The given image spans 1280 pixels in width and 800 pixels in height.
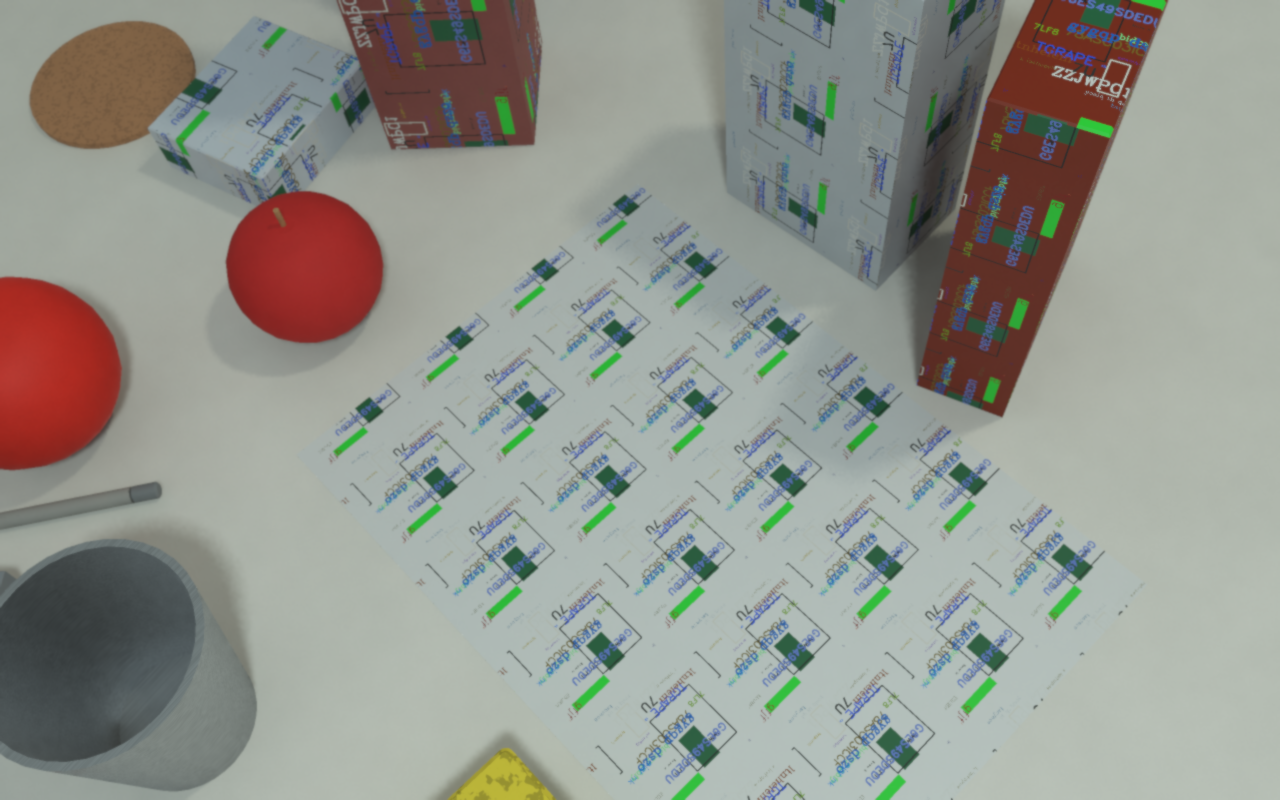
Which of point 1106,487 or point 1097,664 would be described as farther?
point 1106,487

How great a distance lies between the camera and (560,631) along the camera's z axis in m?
0.51

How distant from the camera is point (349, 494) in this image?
0.54 m

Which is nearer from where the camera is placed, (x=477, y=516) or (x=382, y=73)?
(x=477, y=516)

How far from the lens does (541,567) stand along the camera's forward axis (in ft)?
1.70

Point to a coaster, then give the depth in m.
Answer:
[110,84], 0.670 m

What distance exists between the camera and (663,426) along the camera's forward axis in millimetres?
548

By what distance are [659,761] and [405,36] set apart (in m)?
0.34

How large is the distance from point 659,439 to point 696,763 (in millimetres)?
141

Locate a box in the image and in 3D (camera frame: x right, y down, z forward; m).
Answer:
[264,113], at (-0.186, -0.142, 0.615)

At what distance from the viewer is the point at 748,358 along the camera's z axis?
1.843ft

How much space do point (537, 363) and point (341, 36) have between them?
244 mm

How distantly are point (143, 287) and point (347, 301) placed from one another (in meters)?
0.13

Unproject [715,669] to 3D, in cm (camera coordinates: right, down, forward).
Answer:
(3.0, 10.7, 49.3)

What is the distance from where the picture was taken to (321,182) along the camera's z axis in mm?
631

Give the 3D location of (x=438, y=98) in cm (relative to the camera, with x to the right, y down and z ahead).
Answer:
(-9.8, -14.6, 60.4)

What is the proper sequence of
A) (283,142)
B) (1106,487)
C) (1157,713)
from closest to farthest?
(1157,713)
(1106,487)
(283,142)

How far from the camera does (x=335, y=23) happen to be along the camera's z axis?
686 mm

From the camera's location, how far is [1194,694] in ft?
1.56
